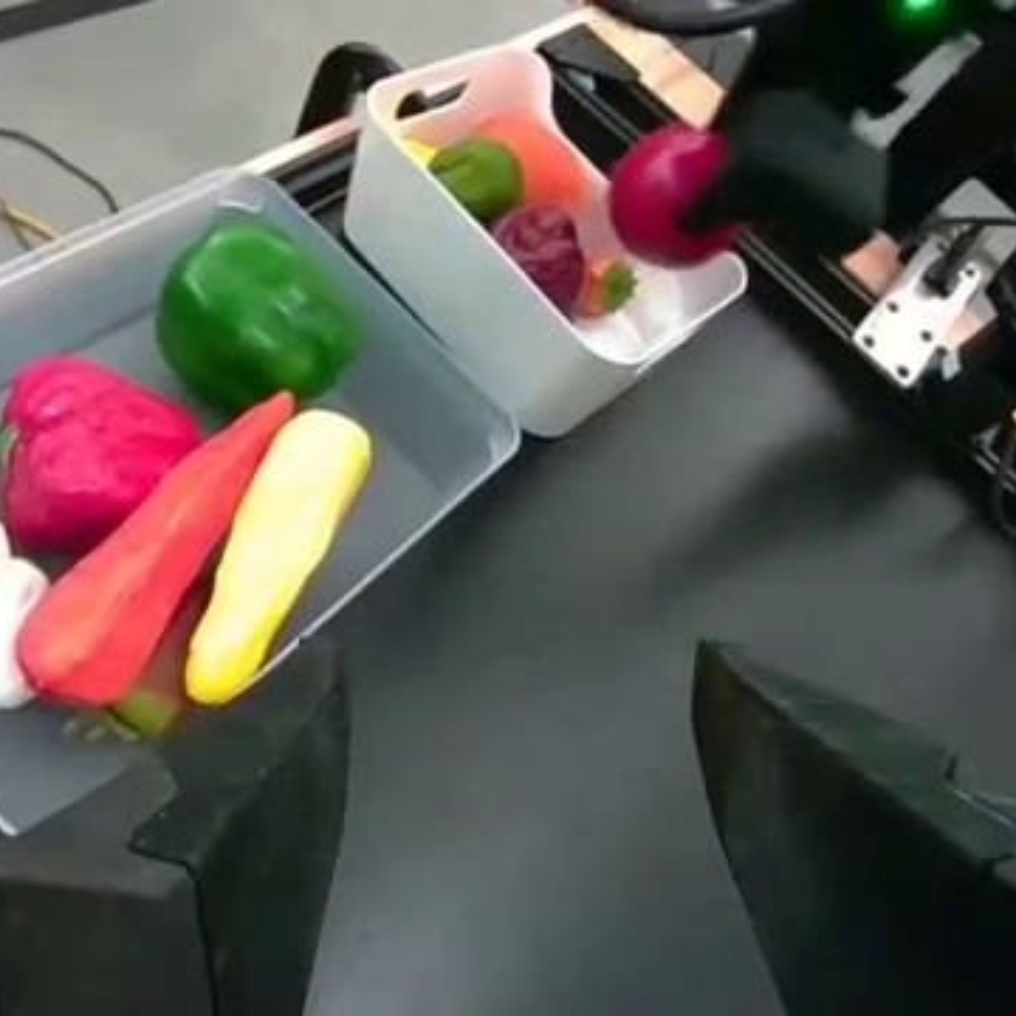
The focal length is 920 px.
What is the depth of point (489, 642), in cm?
42.7
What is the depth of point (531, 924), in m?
0.371
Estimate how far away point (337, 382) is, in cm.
45.6
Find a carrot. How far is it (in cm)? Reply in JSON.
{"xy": [159, 551], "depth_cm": 32.2}
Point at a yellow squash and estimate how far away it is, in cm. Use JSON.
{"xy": [272, 551], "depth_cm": 33.4}
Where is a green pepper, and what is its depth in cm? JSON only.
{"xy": [255, 314], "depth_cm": 38.0}
